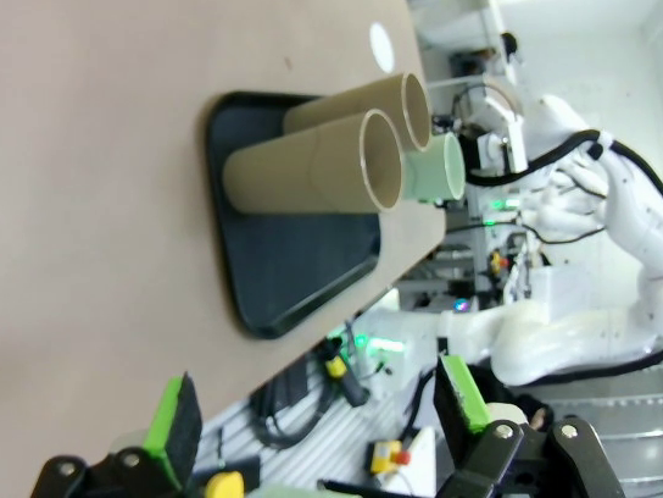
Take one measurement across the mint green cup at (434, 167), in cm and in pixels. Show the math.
Actual size ≈ 8.1 cm
Opposite edges: (434, 136), (434, 199)
Size in pixels = 199 − 136 = 63 px
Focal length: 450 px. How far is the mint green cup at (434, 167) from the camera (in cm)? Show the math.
Distance from the camera = focal length × actual size ÷ size in pixels = 450 × 8.1 ÷ 63 = 57.9 cm
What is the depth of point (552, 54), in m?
4.149
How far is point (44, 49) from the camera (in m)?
0.287
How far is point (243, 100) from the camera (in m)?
0.460
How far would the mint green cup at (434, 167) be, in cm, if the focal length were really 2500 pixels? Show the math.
Distance from the camera = focal length × actual size ÷ size in pixels = 2500 × 8.1 ÷ 63 = 321.4 cm
